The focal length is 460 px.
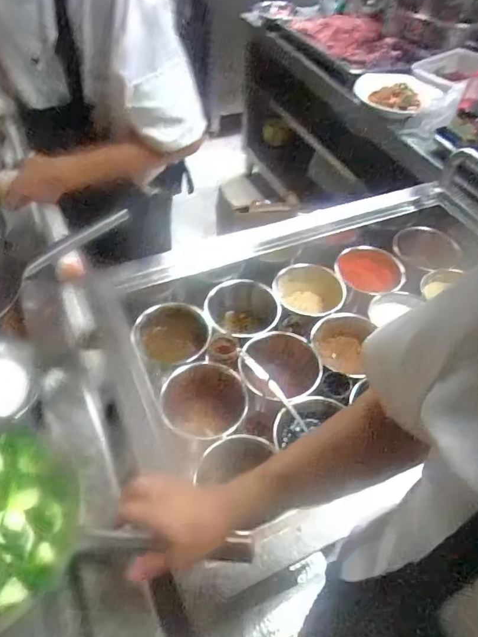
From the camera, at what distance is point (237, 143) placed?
7.891ft

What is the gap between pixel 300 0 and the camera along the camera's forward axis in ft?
7.560

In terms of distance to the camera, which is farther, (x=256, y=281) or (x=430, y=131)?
(x=430, y=131)

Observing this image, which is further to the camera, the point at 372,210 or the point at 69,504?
the point at 372,210

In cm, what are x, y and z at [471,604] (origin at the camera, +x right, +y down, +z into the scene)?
(12.1, 14.9, 24.1)

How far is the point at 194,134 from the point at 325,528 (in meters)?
0.668

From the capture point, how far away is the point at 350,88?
1.516m

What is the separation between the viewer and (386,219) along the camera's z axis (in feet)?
3.739

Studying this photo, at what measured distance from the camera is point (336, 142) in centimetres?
171.7

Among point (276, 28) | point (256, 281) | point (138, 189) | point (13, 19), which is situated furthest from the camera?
point (276, 28)

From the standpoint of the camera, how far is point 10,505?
0.642 meters

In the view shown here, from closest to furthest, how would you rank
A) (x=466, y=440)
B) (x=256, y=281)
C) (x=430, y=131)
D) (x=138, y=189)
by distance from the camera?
(x=466, y=440) → (x=138, y=189) → (x=256, y=281) → (x=430, y=131)

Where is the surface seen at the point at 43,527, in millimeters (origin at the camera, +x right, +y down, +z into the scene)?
(-269, 287, 636)

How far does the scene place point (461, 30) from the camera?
1.674 meters

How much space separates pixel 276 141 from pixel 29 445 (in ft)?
5.861

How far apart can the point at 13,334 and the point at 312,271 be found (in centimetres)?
64.9

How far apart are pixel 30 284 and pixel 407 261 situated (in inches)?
33.54

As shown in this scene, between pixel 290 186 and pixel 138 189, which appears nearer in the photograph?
pixel 138 189

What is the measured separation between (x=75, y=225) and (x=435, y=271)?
0.822m

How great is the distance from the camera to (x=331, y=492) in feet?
1.585

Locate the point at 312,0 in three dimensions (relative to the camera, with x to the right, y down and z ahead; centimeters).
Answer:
(34.6, -150.3, 219.5)

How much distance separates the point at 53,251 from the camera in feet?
3.052

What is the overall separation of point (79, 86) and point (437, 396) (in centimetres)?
73.6
